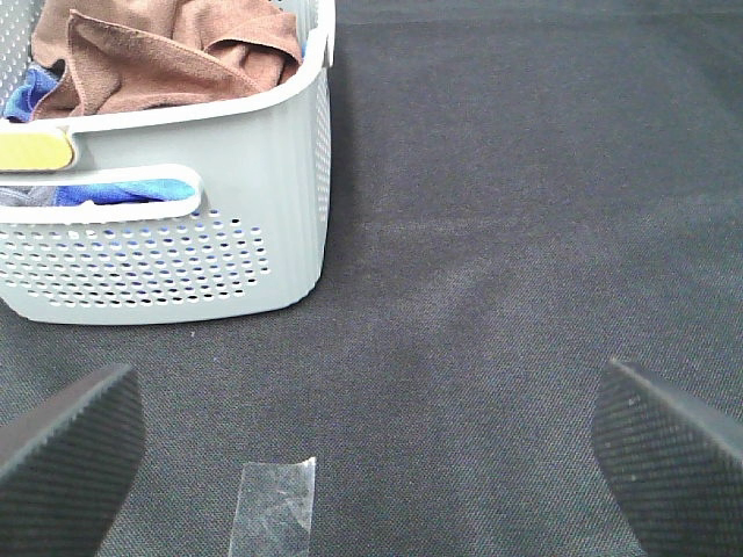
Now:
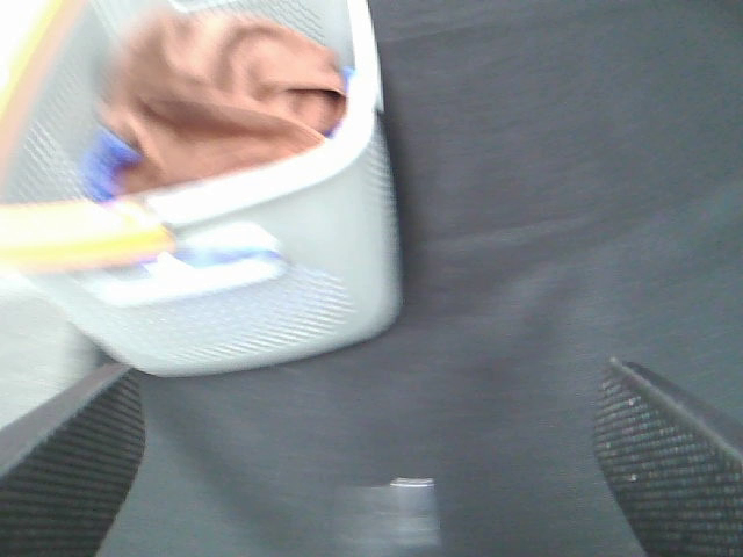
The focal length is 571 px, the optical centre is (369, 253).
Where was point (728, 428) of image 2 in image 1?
on the gripper
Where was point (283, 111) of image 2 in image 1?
[227, 62]
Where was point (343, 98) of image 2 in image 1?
[295, 63]
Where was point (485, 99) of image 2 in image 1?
[441, 92]
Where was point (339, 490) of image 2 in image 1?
[226, 463]
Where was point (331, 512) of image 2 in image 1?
[213, 486]
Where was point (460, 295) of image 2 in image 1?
[387, 276]
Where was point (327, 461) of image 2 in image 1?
[218, 431]
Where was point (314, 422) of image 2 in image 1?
[210, 390]
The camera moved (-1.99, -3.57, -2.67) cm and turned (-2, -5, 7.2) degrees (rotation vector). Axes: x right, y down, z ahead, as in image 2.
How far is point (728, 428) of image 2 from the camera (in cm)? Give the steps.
Match in image 1: it moves with the camera, so can't triangulate
Estimated depth: about 9.1 cm
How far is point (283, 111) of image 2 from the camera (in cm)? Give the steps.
Match in image 1: (227, 62)
Lens distortion: small
Corrected for the turn = (227, 62) rotated by (2, 5, -7.2) degrees = (254, 60)
Parallax in y = 60 - 111 = -51 px
Pixels from centre = 60 - 253 = -193 px
Depth = (focal length * move down - pixels from centre * move ahead) / parallax = (571 * (-3.57) - (-193) * (-2.67)) / (-51) = (-2038.47 - 515.31) / (-51) = -2553.78 / (-51) = 50.1 cm
